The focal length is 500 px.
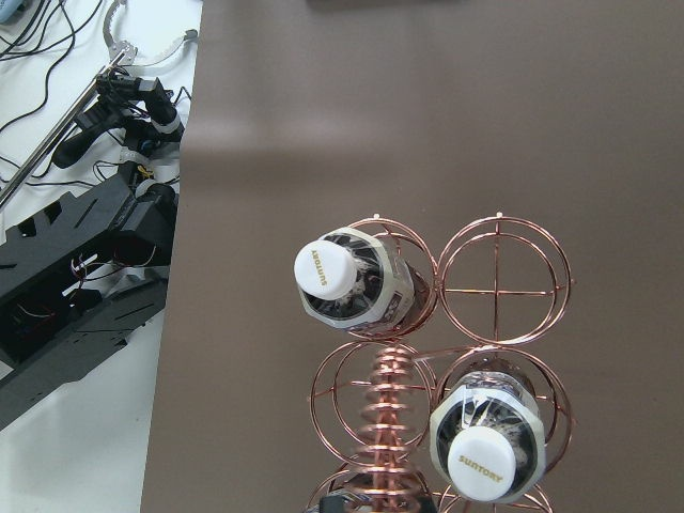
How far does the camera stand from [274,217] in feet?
1.996

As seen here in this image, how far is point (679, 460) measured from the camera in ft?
1.592

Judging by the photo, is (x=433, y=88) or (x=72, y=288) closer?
(x=433, y=88)

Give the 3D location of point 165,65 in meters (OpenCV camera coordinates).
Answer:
(-0.279, -0.305, 0.782)

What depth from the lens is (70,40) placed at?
0.835m

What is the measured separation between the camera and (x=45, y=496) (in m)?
0.752

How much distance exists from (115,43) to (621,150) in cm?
74.4

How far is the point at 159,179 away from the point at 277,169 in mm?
250

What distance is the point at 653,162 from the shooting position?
0.519 meters

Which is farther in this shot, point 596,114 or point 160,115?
point 160,115

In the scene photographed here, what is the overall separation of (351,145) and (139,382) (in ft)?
1.524

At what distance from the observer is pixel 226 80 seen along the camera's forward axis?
0.642 m

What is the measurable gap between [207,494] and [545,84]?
612 mm

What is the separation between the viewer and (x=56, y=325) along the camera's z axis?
2.170 feet

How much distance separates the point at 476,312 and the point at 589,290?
4.64 inches

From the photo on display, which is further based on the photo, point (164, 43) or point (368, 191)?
point (164, 43)

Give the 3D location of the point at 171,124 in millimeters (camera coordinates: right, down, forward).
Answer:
(-245, -194, 713)

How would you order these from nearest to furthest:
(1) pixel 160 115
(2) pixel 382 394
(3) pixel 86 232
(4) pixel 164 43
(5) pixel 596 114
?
(2) pixel 382 394, (5) pixel 596 114, (3) pixel 86 232, (1) pixel 160 115, (4) pixel 164 43

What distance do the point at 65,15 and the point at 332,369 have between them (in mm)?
762

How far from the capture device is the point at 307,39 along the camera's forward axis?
0.624 m

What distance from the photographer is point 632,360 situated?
504 mm

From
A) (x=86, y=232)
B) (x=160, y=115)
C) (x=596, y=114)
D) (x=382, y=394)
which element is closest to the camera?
(x=382, y=394)

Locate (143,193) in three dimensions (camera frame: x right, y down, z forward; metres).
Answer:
(-0.288, -0.095, 0.722)
